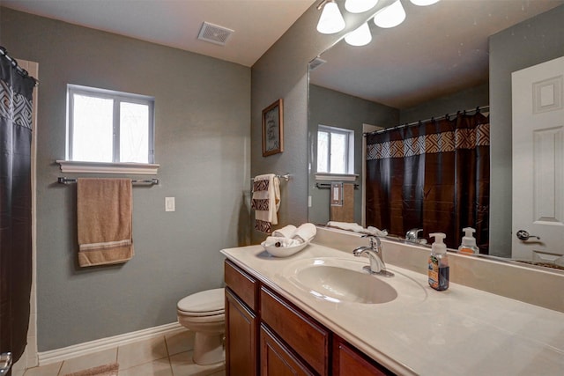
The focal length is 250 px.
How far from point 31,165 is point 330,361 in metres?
2.14

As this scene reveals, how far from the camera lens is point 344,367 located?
645 millimetres

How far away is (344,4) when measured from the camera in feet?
4.65

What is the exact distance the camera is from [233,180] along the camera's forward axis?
2369mm

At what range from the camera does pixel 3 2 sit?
158 cm

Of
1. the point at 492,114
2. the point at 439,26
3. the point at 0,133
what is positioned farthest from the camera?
the point at 0,133

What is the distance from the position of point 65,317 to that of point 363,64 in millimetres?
2573

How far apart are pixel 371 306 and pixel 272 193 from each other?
122 cm

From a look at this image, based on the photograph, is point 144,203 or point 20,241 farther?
point 144,203

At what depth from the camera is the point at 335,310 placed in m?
0.71

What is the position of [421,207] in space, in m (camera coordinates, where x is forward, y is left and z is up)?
(1.08, -0.61, -0.08)

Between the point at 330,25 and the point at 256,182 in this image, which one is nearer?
the point at 330,25

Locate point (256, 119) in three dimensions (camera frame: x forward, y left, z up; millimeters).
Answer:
(2330, 234, 641)

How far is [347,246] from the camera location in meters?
1.37

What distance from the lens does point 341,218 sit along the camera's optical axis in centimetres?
149

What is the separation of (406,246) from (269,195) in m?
1.04

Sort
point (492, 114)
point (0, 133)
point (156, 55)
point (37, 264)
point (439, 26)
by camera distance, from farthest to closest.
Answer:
1. point (156, 55)
2. point (37, 264)
3. point (0, 133)
4. point (439, 26)
5. point (492, 114)

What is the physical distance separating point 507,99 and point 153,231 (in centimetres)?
226

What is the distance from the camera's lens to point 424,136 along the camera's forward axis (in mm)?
1092

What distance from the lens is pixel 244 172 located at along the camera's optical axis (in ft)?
7.95

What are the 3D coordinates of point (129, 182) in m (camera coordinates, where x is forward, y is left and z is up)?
(1.91, 1.16, 0.04)

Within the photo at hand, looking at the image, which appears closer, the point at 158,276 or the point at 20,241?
the point at 20,241

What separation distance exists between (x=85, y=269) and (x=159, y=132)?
116 centimetres
